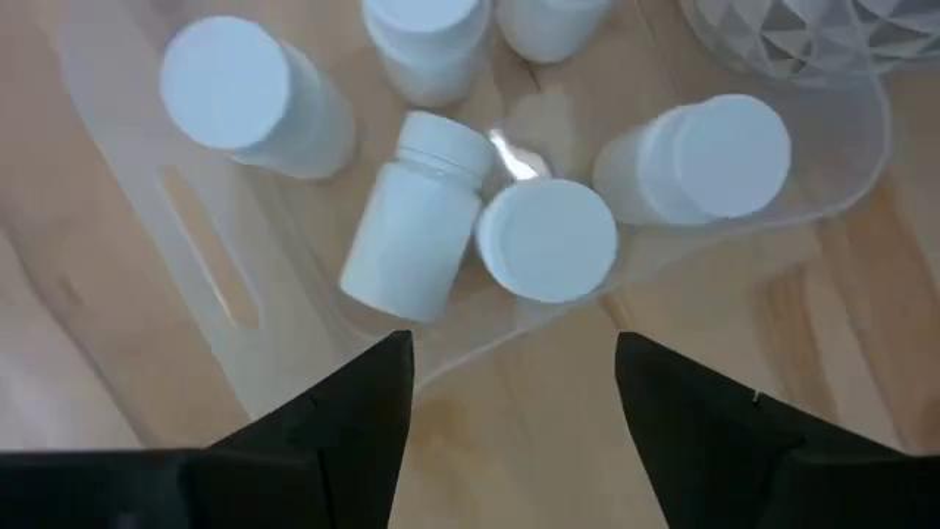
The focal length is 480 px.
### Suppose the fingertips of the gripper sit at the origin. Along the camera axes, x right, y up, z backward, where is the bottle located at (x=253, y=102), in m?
-0.071, 0.065, -0.022

